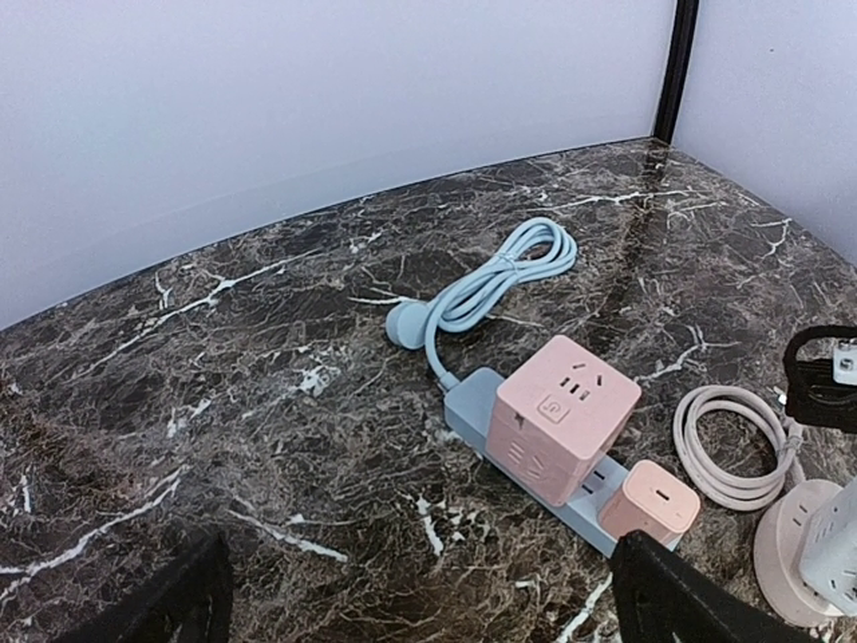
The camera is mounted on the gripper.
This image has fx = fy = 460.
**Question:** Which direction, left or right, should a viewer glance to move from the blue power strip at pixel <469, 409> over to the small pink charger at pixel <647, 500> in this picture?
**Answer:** Right.

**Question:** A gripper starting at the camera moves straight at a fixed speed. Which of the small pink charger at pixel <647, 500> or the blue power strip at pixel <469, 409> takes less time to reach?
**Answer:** The small pink charger.

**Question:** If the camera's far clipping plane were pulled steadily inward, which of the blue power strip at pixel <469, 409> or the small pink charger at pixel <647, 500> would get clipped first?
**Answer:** The blue power strip.

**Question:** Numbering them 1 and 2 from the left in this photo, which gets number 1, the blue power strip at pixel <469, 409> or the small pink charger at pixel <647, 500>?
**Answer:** The blue power strip.

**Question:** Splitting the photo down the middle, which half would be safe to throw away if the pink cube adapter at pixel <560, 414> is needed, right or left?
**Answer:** Left.

